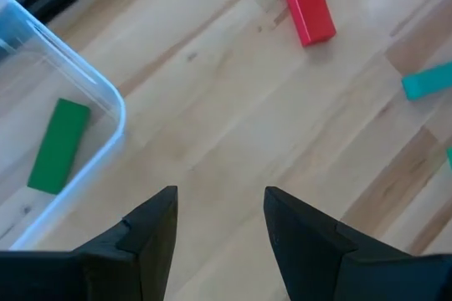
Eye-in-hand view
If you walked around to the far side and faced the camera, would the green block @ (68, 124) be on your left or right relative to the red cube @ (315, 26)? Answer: right
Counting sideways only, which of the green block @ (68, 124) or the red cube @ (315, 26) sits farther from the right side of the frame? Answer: the green block
